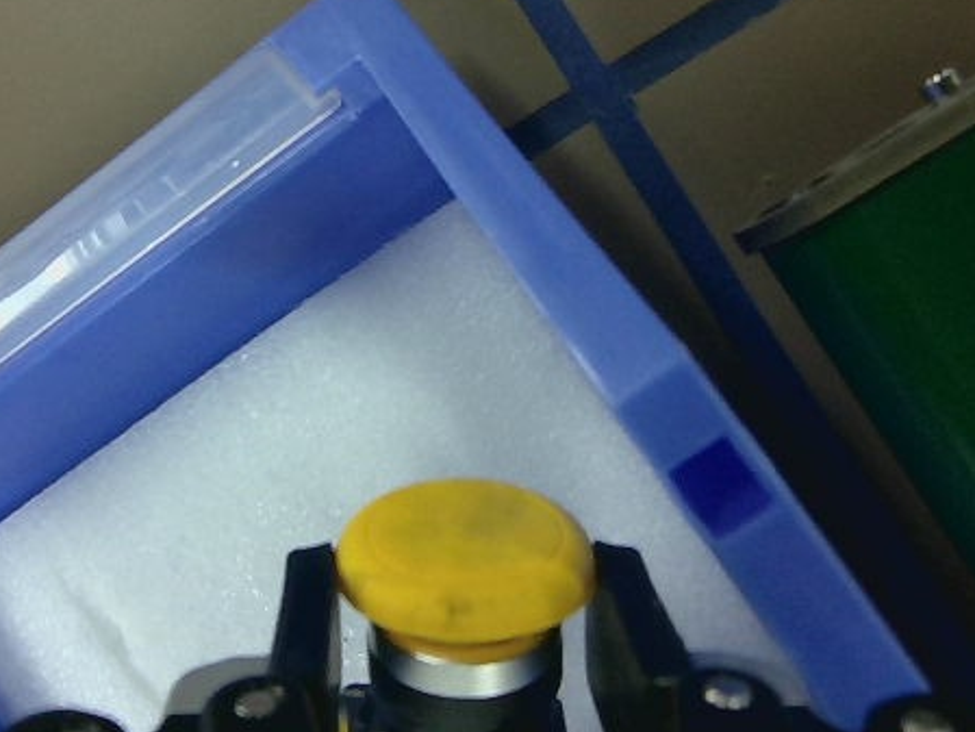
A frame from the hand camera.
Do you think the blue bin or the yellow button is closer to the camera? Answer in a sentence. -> Between the blue bin and the yellow button, the lens is nearest to the yellow button.
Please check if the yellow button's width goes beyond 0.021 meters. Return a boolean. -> true
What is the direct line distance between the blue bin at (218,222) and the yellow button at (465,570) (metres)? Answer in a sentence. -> The straight-line distance between the blue bin at (218,222) and the yellow button at (465,570) is 0.090 meters.
